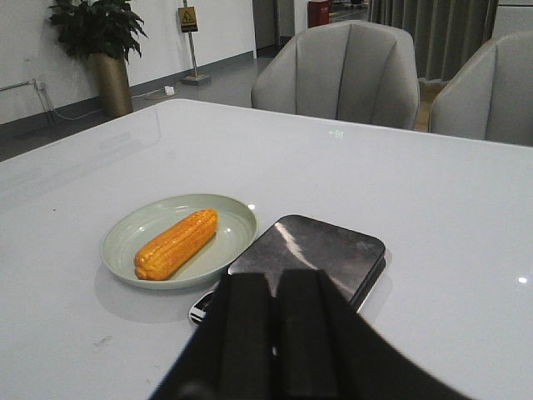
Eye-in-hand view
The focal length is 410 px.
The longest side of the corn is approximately 13 centimetres.
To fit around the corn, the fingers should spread 4 centimetres.
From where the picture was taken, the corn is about 47 centimetres away.
